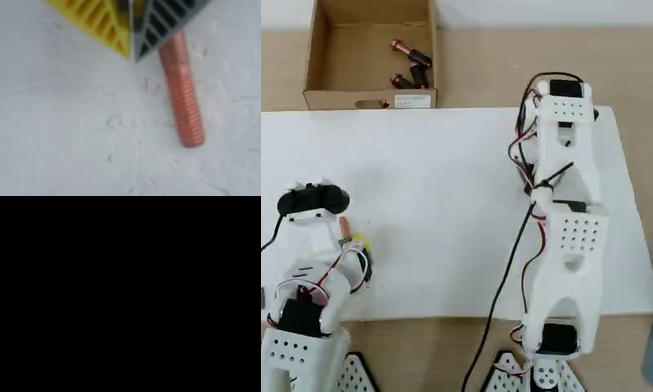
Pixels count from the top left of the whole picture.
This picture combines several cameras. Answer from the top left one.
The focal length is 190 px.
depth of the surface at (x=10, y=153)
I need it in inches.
Roughly 5.5 inches.
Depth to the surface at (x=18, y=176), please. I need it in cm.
13.5 centimeters or so.
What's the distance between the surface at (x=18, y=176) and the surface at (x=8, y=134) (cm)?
About 3.1 centimeters, straight-line.
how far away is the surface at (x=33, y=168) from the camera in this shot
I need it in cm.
Roughly 13.9 centimeters.
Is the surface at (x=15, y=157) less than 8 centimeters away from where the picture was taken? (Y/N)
N
